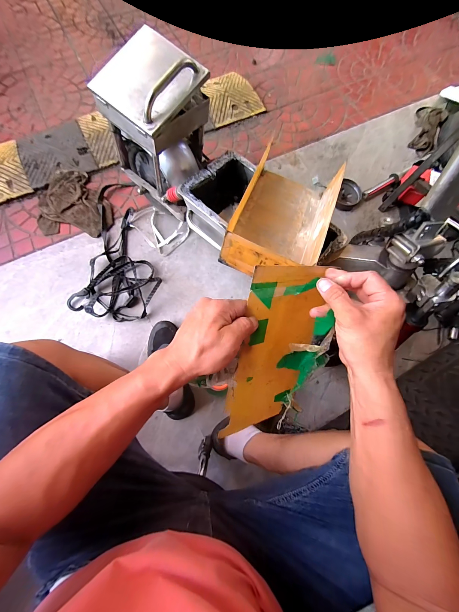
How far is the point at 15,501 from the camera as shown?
218 mm

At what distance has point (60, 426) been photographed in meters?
0.255

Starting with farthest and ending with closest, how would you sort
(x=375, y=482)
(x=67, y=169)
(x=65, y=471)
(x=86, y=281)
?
(x=67, y=169) > (x=86, y=281) > (x=375, y=482) > (x=65, y=471)

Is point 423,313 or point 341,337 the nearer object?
point 341,337

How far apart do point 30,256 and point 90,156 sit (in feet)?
1.487

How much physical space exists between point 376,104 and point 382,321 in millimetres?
1323

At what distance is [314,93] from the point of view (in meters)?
1.107

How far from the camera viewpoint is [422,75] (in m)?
1.165

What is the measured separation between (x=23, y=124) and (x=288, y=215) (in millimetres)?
1235

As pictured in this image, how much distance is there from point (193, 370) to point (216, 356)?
3.2 centimetres

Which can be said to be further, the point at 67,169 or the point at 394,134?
the point at 394,134

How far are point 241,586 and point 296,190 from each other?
2.467 ft

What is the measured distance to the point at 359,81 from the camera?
3.763ft

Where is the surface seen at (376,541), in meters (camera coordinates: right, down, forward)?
(0.163, 0.260, 0.266)

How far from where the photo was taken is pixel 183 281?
2.684ft

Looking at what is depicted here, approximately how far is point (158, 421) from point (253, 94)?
136.1 cm

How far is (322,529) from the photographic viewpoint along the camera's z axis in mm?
344

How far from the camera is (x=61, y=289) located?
789mm

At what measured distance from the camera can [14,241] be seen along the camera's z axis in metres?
0.820

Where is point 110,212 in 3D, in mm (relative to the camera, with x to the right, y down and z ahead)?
(-421, -331, 854)

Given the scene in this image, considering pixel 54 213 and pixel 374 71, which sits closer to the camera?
pixel 54 213

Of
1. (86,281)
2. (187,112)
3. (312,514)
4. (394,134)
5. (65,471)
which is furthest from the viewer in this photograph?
(394,134)

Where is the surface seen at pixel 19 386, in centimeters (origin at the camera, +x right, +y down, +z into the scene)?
(-23.9, 9.2, 27.4)
